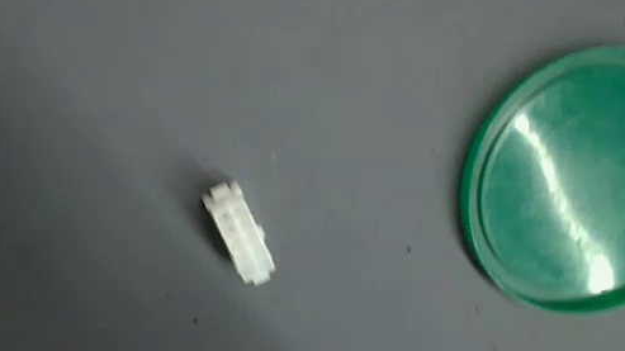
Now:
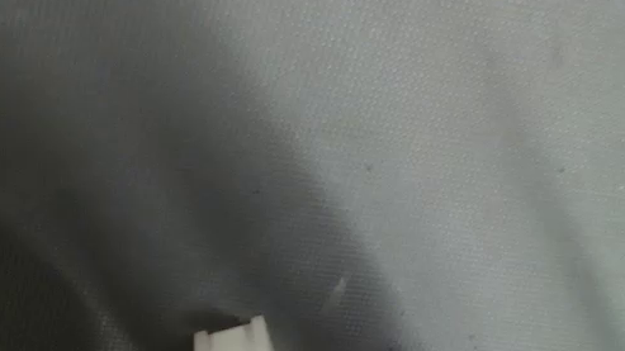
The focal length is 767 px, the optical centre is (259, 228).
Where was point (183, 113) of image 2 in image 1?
[181, 95]
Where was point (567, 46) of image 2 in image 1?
[365, 34]
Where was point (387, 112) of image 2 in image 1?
[283, 79]
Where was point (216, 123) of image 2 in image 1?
[198, 98]
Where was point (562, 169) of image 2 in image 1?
[378, 97]
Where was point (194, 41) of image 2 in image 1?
[182, 57]
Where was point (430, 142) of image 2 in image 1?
[308, 92]
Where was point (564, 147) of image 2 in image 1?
[376, 85]
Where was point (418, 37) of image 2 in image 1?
[291, 40]
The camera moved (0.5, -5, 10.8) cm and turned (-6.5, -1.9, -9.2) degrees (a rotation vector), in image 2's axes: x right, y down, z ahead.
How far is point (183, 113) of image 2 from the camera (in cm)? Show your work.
Match in image 1: (181, 95)
Lens distortion: small
Without the rotation = (181, 95) rotated by (6.5, 1.9, 9.2) degrees = (235, -5)
Parallax in y = -5 − 113 = -118 px
Pixels from centre = -5 − 228 = -233 px
Depth = (focal length × move down − pixels from centre × move ahead) / parallax = (767 × (-5) − (-233) × 10.8) / (-118) = (-3835 − (-2516.4)) / (-118) = -1318.6 / (-118) = 11.2 cm
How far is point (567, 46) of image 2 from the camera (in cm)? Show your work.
Match in image 1: (365, 34)
Lens distortion: small
Without the rotation = (365, 34) rotated by (6.5, 1.9, 9.2) degrees = (433, -40)
Parallax in x = 433 − 567 = -134 px
Pixels from centre = 433 − 259 = 174 px
Depth = (focal length × move right − pixels from centre × move ahead) / parallax = (767 × 0.5 − 174 × 10.8) / (-134) = (383.5 − 1879.2) / (-134) = -1495.7 / (-134) = 11.2 cm
